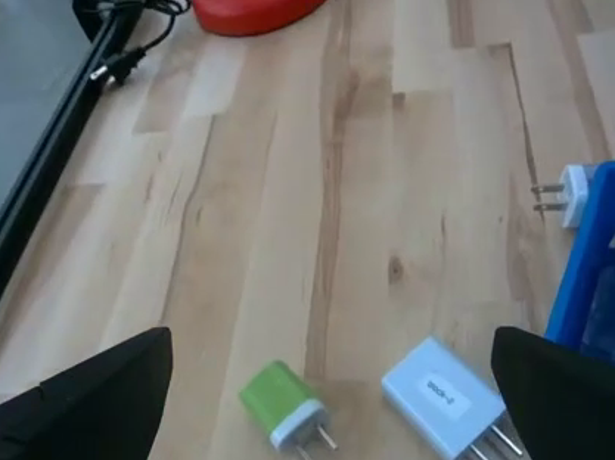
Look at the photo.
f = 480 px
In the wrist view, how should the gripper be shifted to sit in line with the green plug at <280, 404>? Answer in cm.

1.6 left, 8.5 down

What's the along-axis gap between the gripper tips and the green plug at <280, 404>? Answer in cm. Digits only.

9.1

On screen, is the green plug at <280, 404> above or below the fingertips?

below

